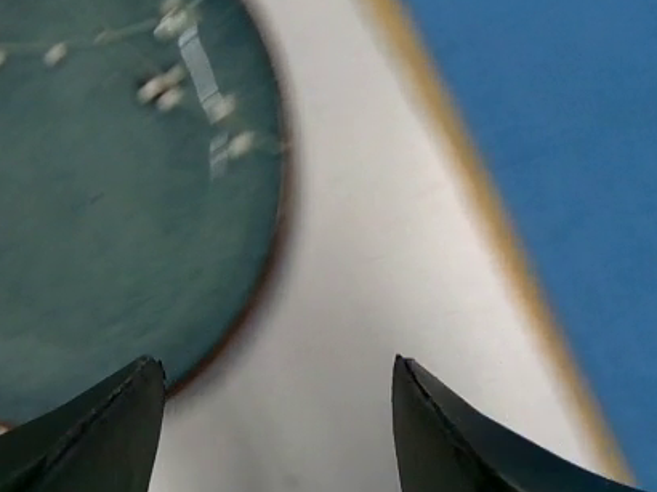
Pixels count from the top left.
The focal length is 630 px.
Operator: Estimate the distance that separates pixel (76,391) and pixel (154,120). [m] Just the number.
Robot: 0.114
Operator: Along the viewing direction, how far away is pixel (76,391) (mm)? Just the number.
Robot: 247
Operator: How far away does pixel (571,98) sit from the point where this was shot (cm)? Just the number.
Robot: 22.0
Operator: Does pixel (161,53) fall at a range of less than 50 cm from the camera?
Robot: yes
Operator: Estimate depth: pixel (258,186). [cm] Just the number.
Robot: 24.4
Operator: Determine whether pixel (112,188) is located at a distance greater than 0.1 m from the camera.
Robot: yes
